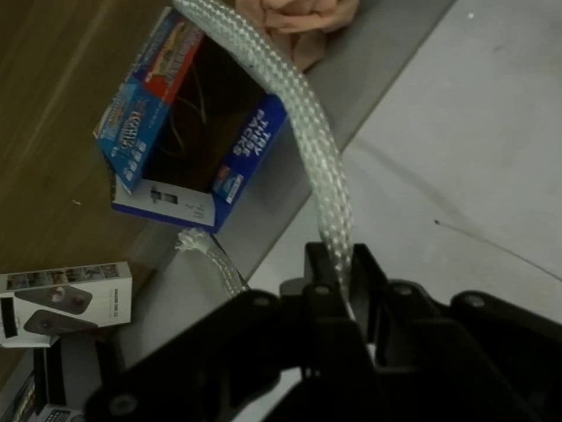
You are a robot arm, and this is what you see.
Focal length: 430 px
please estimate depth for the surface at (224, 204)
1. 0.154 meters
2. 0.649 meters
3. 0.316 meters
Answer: 2
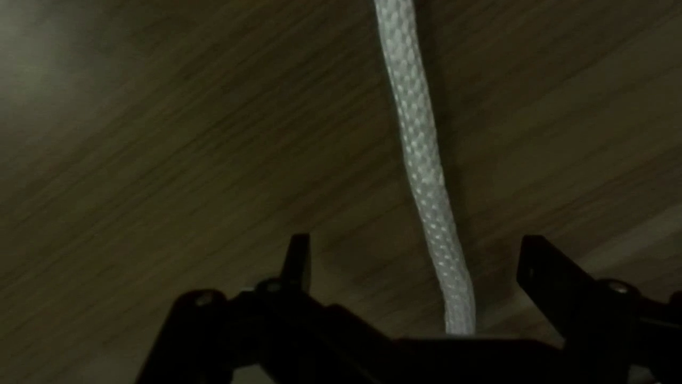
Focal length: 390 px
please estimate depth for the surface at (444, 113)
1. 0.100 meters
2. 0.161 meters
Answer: 2
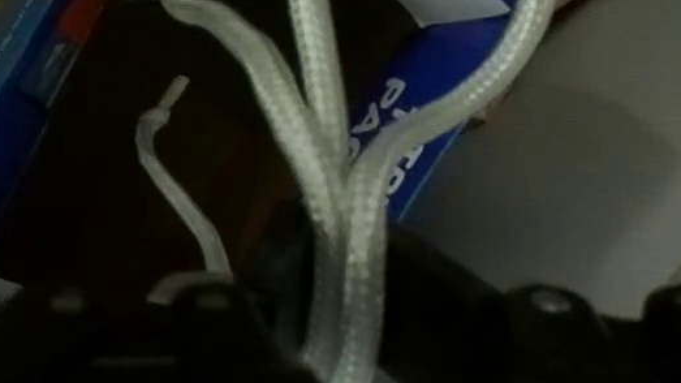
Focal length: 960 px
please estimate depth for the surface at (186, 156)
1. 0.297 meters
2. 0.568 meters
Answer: 2
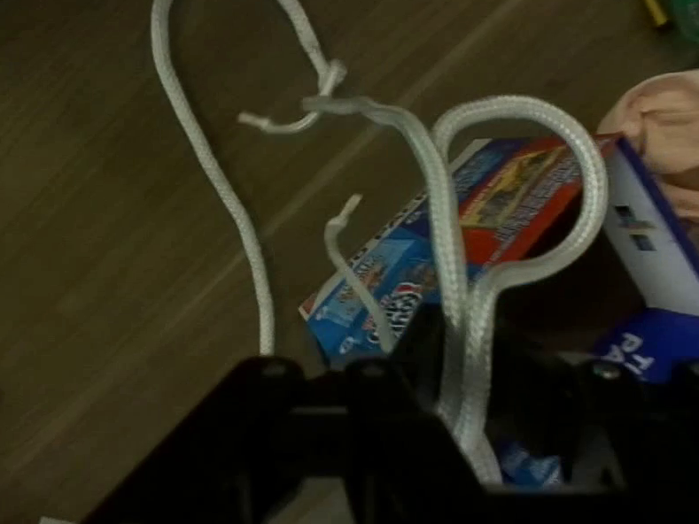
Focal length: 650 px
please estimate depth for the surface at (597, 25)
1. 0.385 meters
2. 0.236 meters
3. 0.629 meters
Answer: 3
